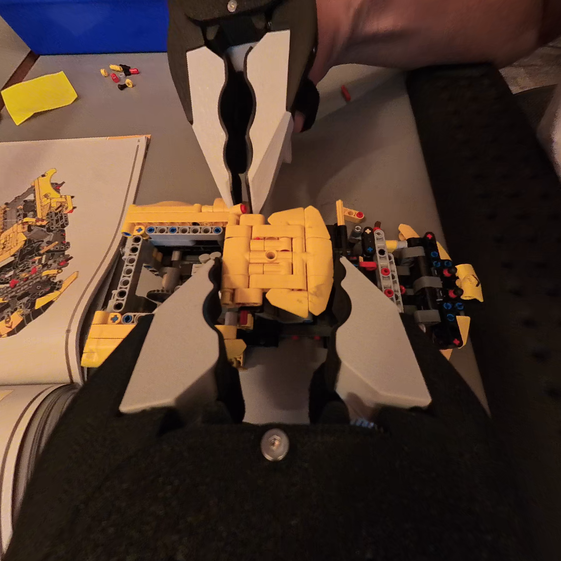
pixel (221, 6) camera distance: 13.2 centimeters
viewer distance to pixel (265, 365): 17.2 centimeters
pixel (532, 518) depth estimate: 12.9 centimeters
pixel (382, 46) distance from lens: 23.2 centimeters
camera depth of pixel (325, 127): 26.4 centimeters
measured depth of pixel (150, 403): 6.1 centimeters
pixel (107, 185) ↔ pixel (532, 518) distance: 40.4 centimeters
